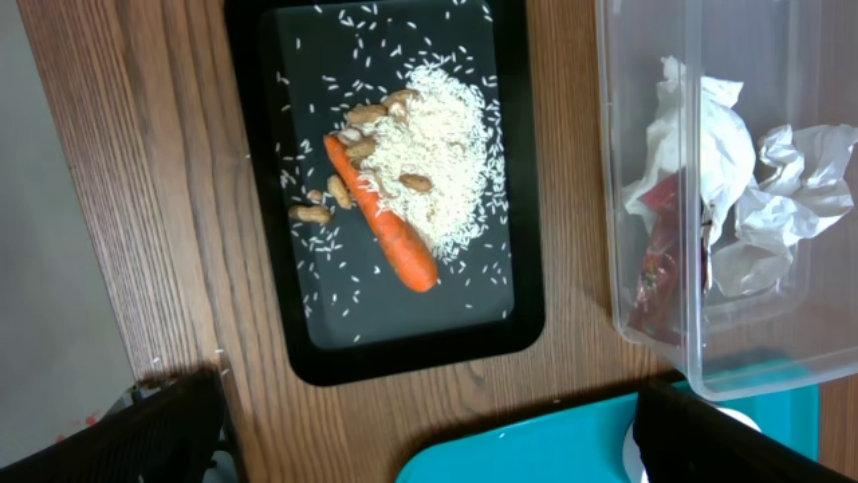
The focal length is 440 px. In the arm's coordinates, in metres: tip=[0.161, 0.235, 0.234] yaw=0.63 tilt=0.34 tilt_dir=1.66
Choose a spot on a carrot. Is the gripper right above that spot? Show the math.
Carrot: pixel (409, 256)
Spot straight below the gripper: (372, 236)
Offset right in the picture ≈ 0.026 m
Offset up in the picture ≈ -0.012 m
Picture right, in the arm's axes = (cos(yaw), sin(yaw)) = (cos(0.63), sin(0.63)) = (0.808, 0.589)
Picture up, in the arm's axes = (-sin(yaw), cos(yaw)) = (-0.589, 0.808)
Move = offset right × picture right + offset up × picture up = 0.026 × (0.808, 0.589) + (-0.012) × (-0.589, 0.808) = (0.028, 0.006) m
Target = tip + move = (0.161, 0.235) + (0.028, 0.006) = (0.189, 0.241) m
Distance to move = √(0.028² + 0.006²) = 0.029 m
Lined up (within 0.02 m)? 0.029 ≥ 0.02, so no
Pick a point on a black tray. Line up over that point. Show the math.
Black tray: pixel (406, 330)
Spot straight below the gripper: (372, 236)
Offset right in the picture ≈ 0.027 m
Offset up in the picture ≈ -0.077 m
Picture right, in the arm's axes = (cos(yaw), sin(yaw)) = (cos(0.63), sin(0.63)) = (0.808, 0.589)
Picture up, in the arm's axes = (-sin(yaw), cos(yaw)) = (-0.589, 0.808)
Move = offset right × picture right + offset up × picture up = 0.027 × (0.808, 0.589) + (-0.077) × (-0.589, 0.808) = (0.067, -0.046) m
Target = tip + move = (0.161, 0.235) + (0.067, -0.046) = (0.228, 0.189) m
Distance to move = √(0.067² + (-0.046)²) = 0.081 m
Already lined up (within 0.02 m)? 0.081 ≥ 0.02, so no
